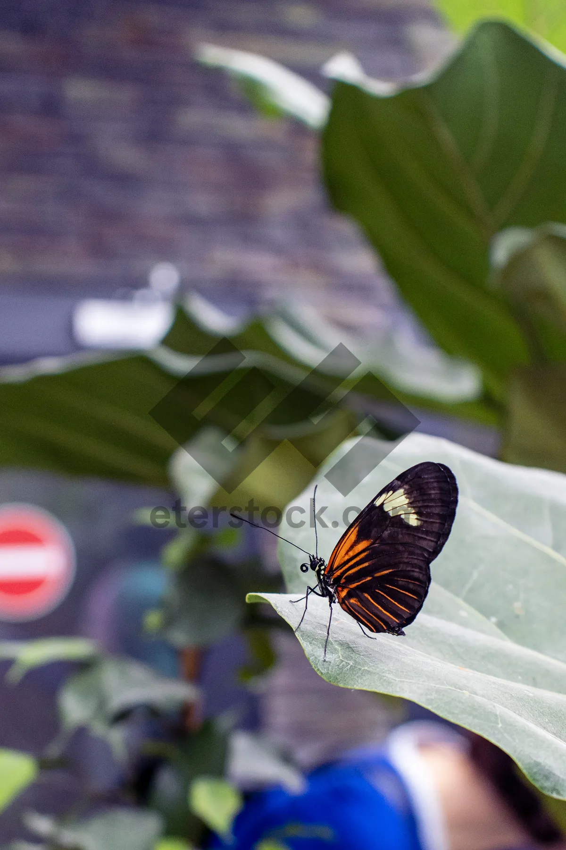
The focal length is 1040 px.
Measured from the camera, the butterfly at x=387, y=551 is 20.0 cm away.
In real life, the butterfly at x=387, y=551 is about 4.3 cm long.
